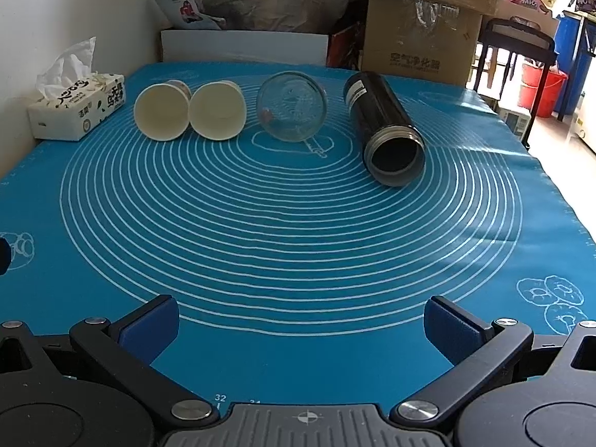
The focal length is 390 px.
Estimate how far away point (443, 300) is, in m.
0.125
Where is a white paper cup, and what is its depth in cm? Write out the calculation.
Pixel: (218, 103)
Edges: (217, 81), (217, 140)
Apparent span = 140 - 81 = 59 px
True span ~ 6.9 cm
Depth = focal length * true span / apparent span = 390 * 6.9 / 59 = 45.6 cm
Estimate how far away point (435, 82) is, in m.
0.720
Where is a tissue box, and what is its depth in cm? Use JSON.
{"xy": [87, 103], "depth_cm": 42.7}
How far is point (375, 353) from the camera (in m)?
0.228
